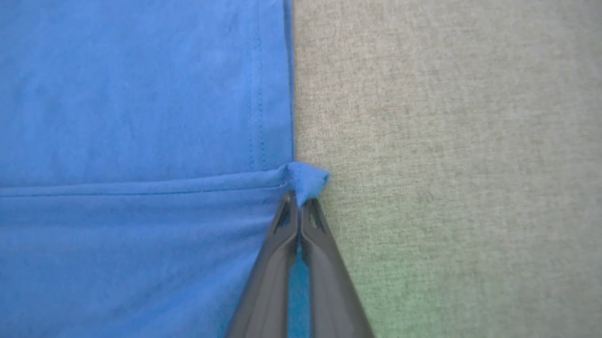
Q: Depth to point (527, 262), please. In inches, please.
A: 3.7 inches.
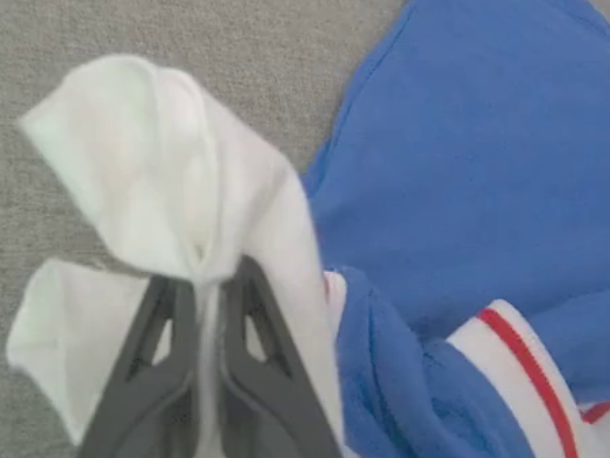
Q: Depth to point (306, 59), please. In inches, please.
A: 9.3 inches.
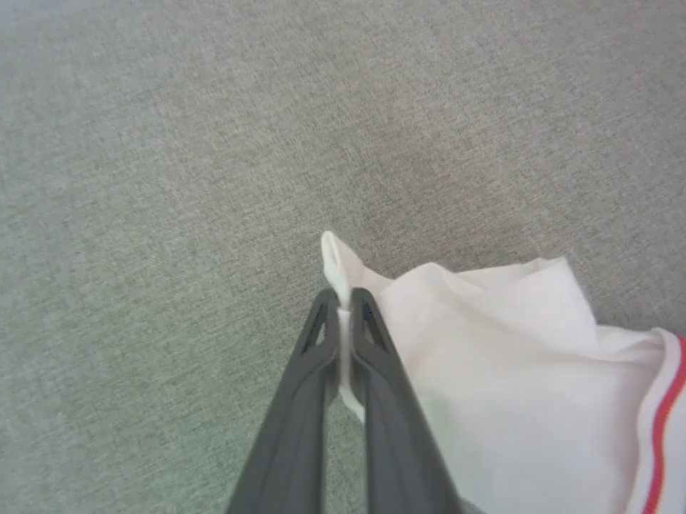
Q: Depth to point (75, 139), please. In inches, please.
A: 5.5 inches.
